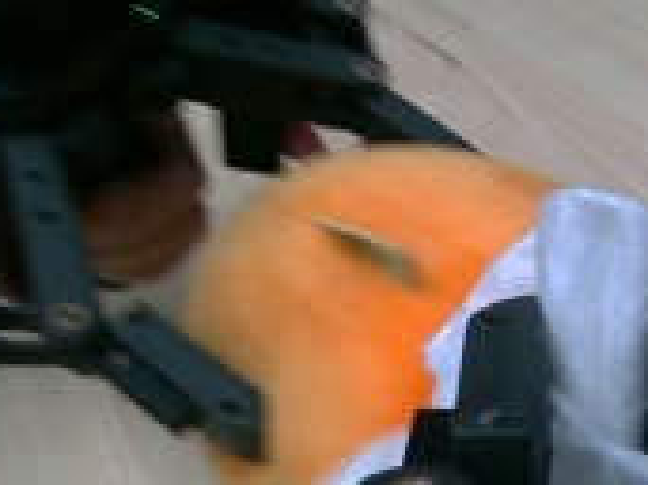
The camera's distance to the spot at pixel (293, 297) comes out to 5.4 inches.
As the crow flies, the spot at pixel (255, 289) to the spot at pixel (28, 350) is 2.0 inches.
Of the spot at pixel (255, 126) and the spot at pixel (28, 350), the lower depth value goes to the spot at pixel (28, 350).
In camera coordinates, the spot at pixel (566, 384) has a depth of 3.6 inches.
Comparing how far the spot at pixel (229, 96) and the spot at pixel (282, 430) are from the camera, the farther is the spot at pixel (229, 96).
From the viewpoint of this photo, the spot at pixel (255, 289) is 5.9 inches away.
